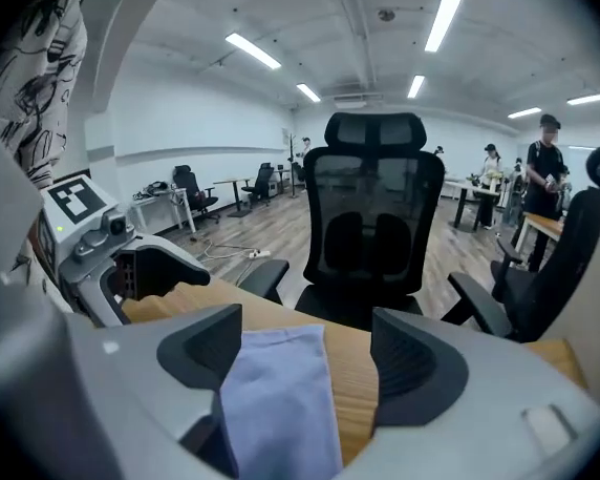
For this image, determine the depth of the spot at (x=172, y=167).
87.7 in.
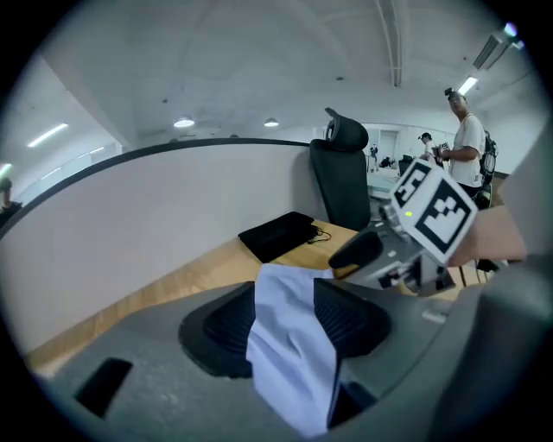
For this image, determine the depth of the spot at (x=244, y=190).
13.0 in.
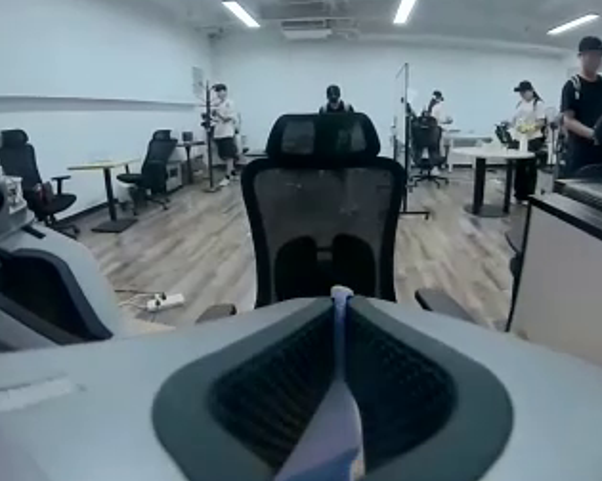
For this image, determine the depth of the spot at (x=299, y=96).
195.5 in.
